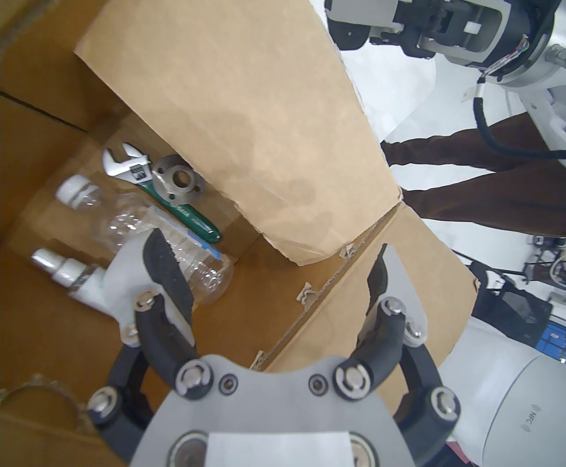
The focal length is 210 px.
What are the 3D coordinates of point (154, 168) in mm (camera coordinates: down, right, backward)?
(-73, -130, -225)

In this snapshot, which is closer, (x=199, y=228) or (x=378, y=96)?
(x=199, y=228)

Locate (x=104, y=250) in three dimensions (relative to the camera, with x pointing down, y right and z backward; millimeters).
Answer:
(16, -194, -233)

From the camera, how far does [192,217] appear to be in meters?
0.256

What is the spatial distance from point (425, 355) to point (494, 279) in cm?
209.9

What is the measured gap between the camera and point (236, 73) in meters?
0.125

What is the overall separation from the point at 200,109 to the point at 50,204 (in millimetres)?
202

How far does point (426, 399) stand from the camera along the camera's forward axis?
2.40 inches

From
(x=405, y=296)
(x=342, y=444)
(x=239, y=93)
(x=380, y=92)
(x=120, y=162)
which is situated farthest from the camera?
(x=380, y=92)

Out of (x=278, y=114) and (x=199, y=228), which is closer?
(x=278, y=114)

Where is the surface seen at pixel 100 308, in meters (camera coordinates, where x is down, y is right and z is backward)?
(0.079, -0.192, -0.223)

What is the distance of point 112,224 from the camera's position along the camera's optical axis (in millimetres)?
227

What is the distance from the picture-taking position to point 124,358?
7.2 centimetres

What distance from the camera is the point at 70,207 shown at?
0.691ft

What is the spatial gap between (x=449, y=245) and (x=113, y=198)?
2345mm

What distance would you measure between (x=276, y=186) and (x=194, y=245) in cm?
13.3

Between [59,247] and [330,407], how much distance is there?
0.296m

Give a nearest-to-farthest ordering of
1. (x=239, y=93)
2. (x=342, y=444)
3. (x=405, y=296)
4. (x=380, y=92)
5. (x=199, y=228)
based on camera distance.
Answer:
1. (x=342, y=444)
2. (x=405, y=296)
3. (x=239, y=93)
4. (x=199, y=228)
5. (x=380, y=92)

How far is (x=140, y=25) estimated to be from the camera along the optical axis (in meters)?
0.107

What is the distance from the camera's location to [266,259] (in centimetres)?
26.2

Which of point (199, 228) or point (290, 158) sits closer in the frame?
point (290, 158)

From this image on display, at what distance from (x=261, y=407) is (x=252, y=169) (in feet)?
0.459

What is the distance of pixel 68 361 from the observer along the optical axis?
0.165 metres
